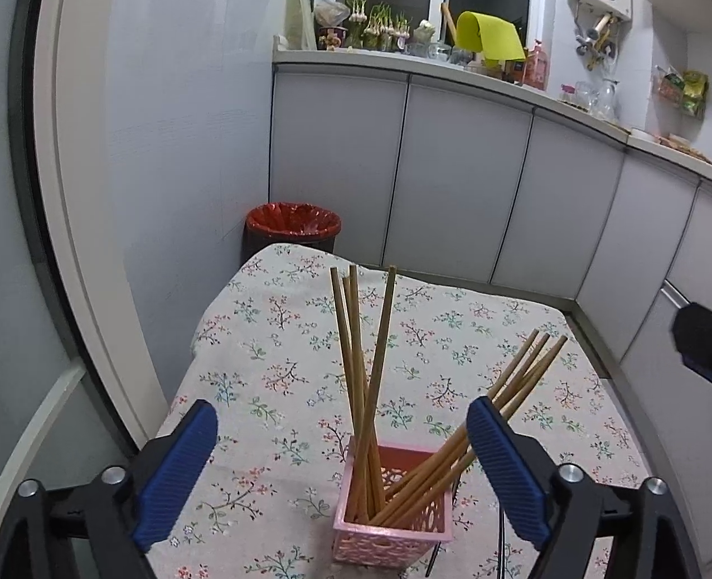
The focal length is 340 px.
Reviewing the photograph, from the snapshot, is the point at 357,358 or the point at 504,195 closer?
the point at 357,358

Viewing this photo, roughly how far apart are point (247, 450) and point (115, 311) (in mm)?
188

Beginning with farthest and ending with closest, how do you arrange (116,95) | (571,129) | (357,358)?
(571,129) > (116,95) > (357,358)

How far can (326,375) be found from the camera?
41.5 cm

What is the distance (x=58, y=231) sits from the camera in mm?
165

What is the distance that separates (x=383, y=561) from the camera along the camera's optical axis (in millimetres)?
215

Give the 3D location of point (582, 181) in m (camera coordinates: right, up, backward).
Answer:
(0.782, 0.386, -0.955)

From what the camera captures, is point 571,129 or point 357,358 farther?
point 571,129

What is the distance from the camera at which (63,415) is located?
7.16 inches

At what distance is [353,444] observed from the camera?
0.751ft

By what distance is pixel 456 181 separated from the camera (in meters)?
1.01

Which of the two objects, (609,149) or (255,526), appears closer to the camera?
(255,526)

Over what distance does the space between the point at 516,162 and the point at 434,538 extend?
1.07 m

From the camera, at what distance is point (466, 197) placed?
103.9 cm

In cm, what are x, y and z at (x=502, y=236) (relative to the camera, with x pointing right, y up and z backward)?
(50.1, 18.7, -109.7)

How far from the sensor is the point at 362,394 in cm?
21.9

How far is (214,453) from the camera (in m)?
0.30

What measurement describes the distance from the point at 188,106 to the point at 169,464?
62.9 centimetres

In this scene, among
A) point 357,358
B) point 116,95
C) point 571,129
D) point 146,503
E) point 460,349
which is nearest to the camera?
point 146,503

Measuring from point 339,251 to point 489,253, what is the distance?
522 mm

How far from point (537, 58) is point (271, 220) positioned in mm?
1462

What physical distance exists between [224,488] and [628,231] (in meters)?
1.28

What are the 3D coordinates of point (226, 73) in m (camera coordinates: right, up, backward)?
(-0.275, 0.476, -0.603)
